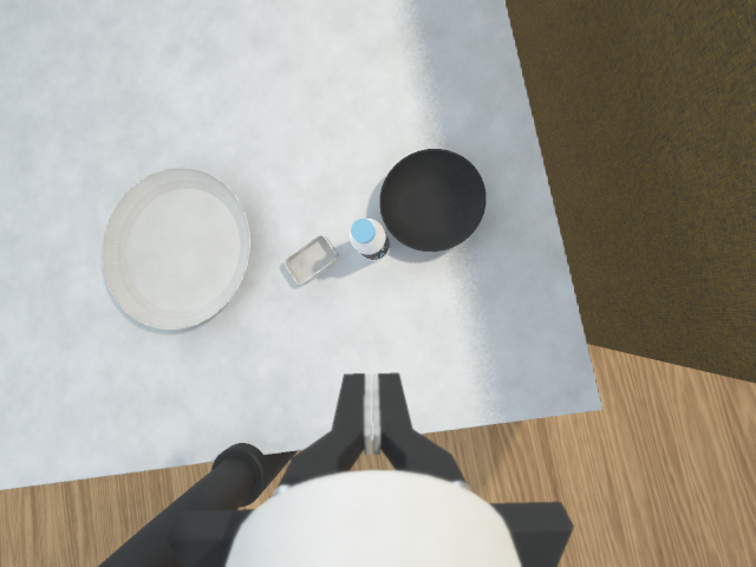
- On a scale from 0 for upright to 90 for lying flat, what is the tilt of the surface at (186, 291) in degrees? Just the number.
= 90
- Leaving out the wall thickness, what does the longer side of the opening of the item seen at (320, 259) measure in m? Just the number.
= 0.075
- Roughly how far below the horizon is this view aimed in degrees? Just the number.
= 81
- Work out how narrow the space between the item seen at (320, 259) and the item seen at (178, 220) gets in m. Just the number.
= 0.057
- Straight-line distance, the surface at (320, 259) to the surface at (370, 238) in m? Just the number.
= 0.148
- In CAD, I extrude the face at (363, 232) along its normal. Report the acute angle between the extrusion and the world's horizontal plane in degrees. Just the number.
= 90
